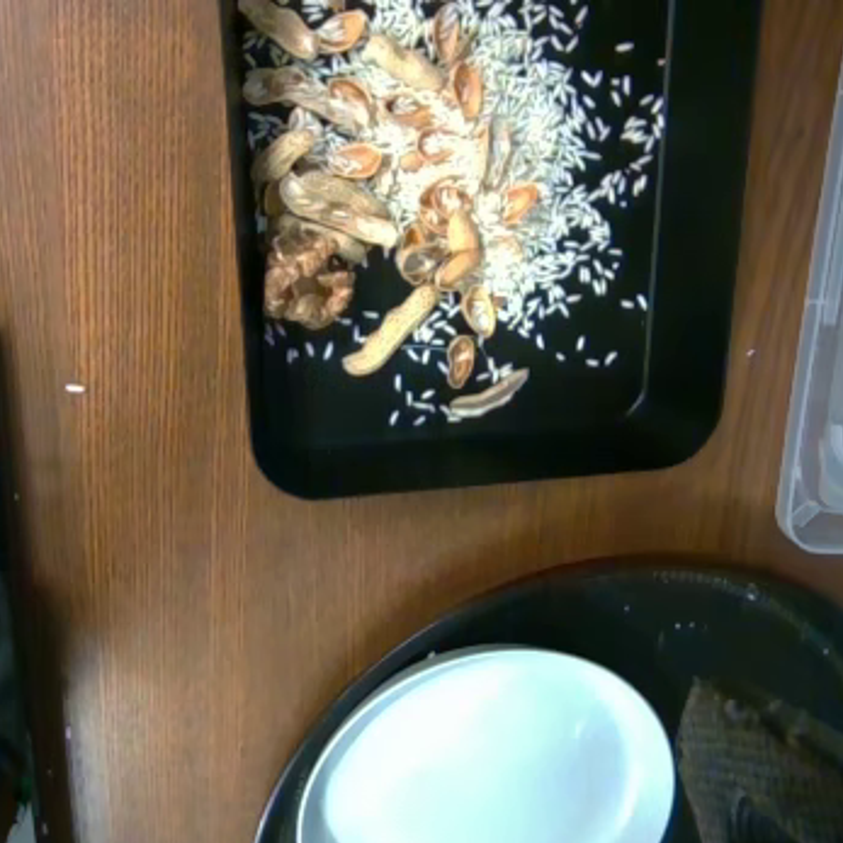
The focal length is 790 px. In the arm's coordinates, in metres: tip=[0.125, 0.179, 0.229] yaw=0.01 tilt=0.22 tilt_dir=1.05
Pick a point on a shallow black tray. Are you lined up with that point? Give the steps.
Shallow black tray: pixel (625, 416)
Spot straight below the gripper: (236, 370)
Gap right in the picture ~ 0.171 m
Gap up in the picture ~ -0.022 m
Picture right, in the arm's axes = (cos(yaw), sin(yaw)) = (cos(0.01), sin(0.01)) = (1.000, 0.010)
Picture up, in the arm's axes = (-sin(yaw), cos(yaw)) = (-0.010, 1.000)
Move = gap right * picture right + gap up * picture up = 0.171 * (1.000, 0.010) + (-0.022) * (-0.010, 1.000) = (0.171, -0.020) m
Goal = tip + move = (0.125, 0.179) + (0.171, -0.020) = (0.296, 0.159) m
Distance to move = sqrt(0.171**2 + (-0.020)**2) = 0.172 m
Lined up (within 0.02 m)? 0.172 >= 0.02, so no
